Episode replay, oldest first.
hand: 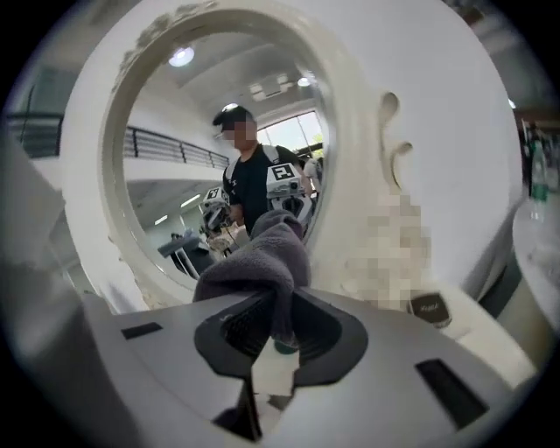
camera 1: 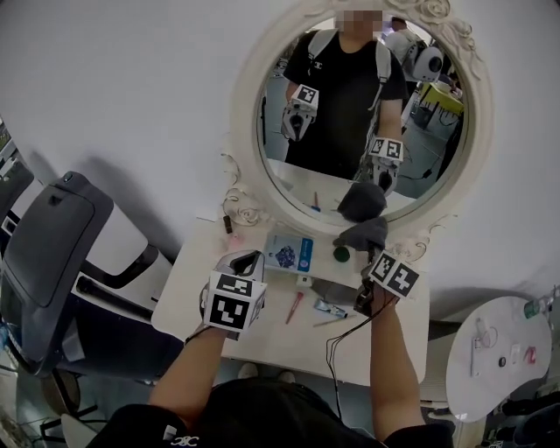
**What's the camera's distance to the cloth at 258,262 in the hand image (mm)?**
99 millimetres

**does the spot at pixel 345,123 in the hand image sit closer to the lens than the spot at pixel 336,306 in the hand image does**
No

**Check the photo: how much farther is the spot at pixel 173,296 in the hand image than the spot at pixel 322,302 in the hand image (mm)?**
127 millimetres

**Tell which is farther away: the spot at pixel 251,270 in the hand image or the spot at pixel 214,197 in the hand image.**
The spot at pixel 214,197 in the hand image

